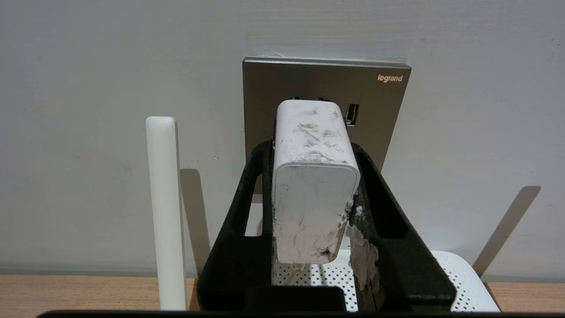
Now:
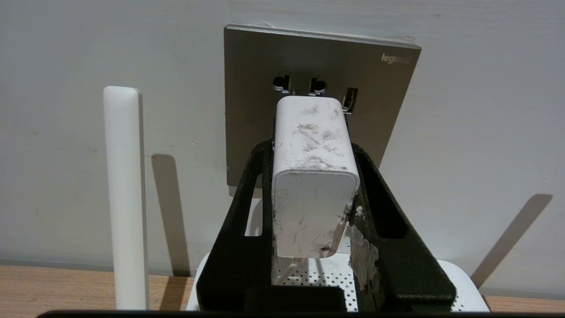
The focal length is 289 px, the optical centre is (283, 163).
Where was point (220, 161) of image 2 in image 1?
[240, 172]
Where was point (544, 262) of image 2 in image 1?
[539, 248]
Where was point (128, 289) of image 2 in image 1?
[170, 291]
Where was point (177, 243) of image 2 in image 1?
[202, 248]
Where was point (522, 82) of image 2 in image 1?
[503, 90]
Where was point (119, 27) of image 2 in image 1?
[152, 64]
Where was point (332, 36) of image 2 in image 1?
[334, 62]
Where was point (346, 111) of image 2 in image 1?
[349, 123]
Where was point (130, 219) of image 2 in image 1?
[171, 227]
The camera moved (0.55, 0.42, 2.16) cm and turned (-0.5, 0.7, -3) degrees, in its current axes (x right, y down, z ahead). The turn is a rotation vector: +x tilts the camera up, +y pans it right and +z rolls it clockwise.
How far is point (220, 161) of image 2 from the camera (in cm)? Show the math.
In image 1: (240, 172)
Lens distortion: small
Corrected for the turn = (240, 172) rotated by (0.5, -0.7, 3) degrees = (236, 167)
Shift in x = 236 − 220 = 16 px
Pixels from centre = 236 − 283 = -47 px
Depth = (focal length × move right − pixels from centre × move ahead) / shift = (289 × 0.55 − (-47) × 2.16) / 16 = (158.95 − (-101.52)) / 16 = 260.47 / 16 = 16.3 cm
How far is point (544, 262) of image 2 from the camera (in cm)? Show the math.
In image 1: (539, 248)
Lens distortion: small
Corrected for the turn = (539, 248) rotated by (0.5, -0.7, 3) degrees = (527, 257)
Shift in x = 527 − 544 = -17 px
Pixels from centre = 527 − 283 = 244 px
Depth = (focal length × move right − pixels from centre × move ahead) / shift = (289 × 0.55 − 244 × 2.16) / (-17) = (158.95 − 527.04) / (-17) = -368.09 / (-17) = 21.7 cm
